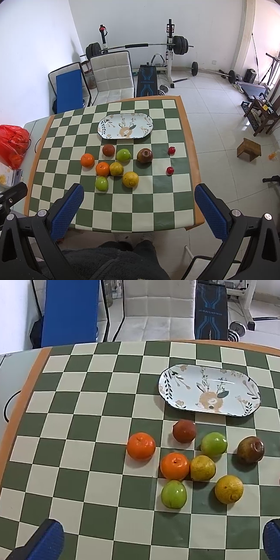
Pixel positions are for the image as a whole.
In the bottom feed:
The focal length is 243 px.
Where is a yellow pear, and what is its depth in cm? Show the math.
Position in the image: (203, 468)
Edge pixels: (189, 468), (216, 468)
Span in pixels = 216 - 189 = 27 px
True span ≈ 5.8 cm
Distance = focal length · true span / span in pixels = 243 · 5.8 / 27 = 52.2 cm
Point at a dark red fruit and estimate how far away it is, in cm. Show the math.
Position in the image: (185, 431)
Edge pixels: (172, 431), (196, 431)
Span in pixels = 196 - 172 = 24 px
True span ≈ 5.6 cm
Distance = focal length · true span / span in pixels = 243 · 5.6 / 24 = 56.7 cm
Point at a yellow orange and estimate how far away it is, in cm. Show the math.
Position in the image: (229, 489)
Edge pixels: (218, 500), (239, 479)
Span in pixels = √((239 - 218)² + (500 - 479)²) = 30 px
True span ≈ 6.4 cm
Distance = focal length · true span / span in pixels = 243 · 6.4 / 30 = 51.8 cm
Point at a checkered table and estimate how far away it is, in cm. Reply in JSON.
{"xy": [121, 403], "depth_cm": 63.9}
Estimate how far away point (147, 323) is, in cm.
124.0
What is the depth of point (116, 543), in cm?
49.2
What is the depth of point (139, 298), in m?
1.172
